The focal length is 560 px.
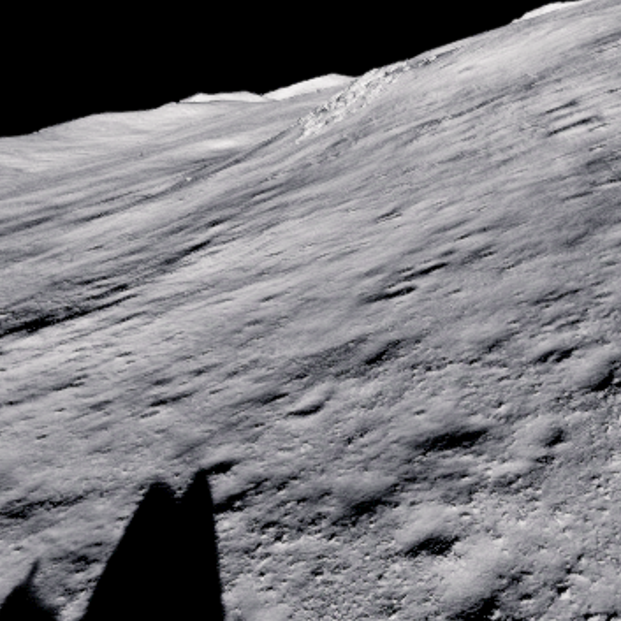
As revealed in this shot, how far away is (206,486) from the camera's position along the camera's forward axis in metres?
9.01

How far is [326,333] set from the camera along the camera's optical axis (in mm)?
12836

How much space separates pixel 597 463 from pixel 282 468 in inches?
178

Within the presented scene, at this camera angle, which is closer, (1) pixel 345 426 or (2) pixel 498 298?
(1) pixel 345 426

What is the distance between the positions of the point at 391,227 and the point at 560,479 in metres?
12.0

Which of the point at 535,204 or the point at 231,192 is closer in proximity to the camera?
the point at 535,204

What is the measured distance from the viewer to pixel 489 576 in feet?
19.5

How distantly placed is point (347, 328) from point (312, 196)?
1401 centimetres

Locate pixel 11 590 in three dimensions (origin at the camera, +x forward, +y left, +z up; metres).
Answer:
(8.03, 4.40, -4.13)

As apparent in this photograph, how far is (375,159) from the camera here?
89.5 feet

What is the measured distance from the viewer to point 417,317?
11.9m

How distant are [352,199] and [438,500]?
659 inches

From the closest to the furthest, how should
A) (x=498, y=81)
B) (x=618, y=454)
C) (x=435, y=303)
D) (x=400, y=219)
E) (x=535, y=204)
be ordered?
(x=618, y=454)
(x=435, y=303)
(x=535, y=204)
(x=400, y=219)
(x=498, y=81)

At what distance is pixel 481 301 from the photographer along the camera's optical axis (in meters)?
11.6

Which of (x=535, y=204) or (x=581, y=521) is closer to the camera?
(x=581, y=521)

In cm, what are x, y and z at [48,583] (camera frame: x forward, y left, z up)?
(797, 383, -399)

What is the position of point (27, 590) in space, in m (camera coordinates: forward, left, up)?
(7.94, 4.12, -4.08)

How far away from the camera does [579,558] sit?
5.80m

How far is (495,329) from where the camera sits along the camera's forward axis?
34.1 feet

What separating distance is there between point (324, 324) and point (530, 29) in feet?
111

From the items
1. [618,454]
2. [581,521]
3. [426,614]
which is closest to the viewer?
[426,614]

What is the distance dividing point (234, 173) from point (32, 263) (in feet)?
48.7

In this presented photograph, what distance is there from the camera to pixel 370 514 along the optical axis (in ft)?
24.0
